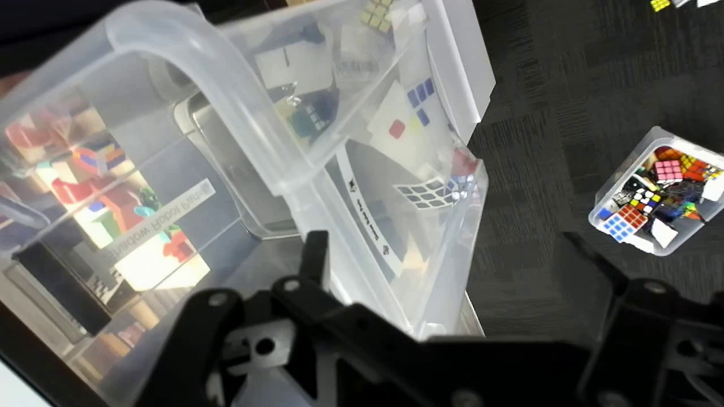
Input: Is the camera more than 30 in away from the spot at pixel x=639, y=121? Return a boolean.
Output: True
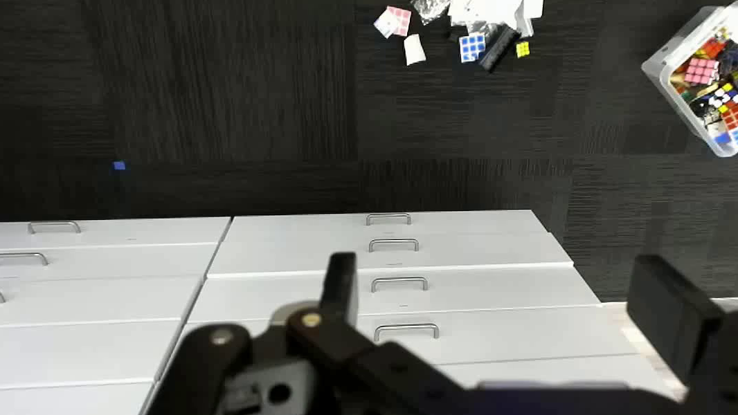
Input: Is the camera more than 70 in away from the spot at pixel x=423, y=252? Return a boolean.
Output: False
